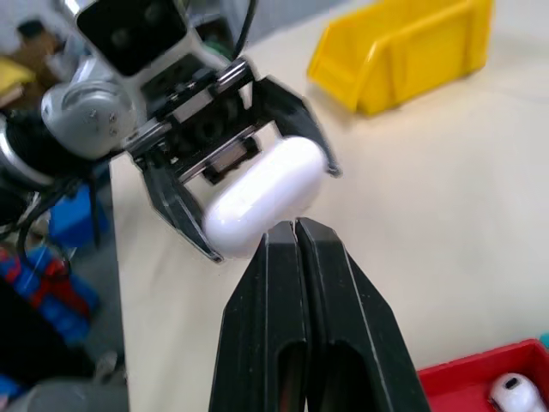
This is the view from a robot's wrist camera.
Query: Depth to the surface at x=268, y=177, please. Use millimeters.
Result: 112 millimeters.
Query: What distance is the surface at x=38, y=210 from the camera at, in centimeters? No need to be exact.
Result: 27 centimeters.
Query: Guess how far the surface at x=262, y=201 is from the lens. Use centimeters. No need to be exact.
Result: 11 centimeters.
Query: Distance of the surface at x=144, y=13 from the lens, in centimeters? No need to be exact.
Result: 14 centimeters.
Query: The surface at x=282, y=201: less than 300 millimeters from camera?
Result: Yes.
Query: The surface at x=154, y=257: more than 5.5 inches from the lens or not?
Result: Yes.
